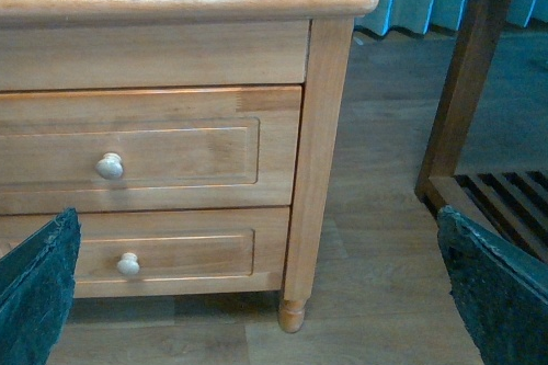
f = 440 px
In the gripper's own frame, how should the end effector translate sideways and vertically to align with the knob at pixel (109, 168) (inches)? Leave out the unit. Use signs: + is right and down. [-4.3, 6.8]
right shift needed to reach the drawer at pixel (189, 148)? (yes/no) no
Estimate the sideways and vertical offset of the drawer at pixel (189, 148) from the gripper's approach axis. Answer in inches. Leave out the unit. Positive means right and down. [-1.4, 6.6]
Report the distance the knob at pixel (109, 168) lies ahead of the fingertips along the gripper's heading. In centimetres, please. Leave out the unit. 25.6
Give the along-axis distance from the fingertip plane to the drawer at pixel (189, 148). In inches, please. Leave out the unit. 11.1
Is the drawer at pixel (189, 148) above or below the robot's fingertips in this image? above
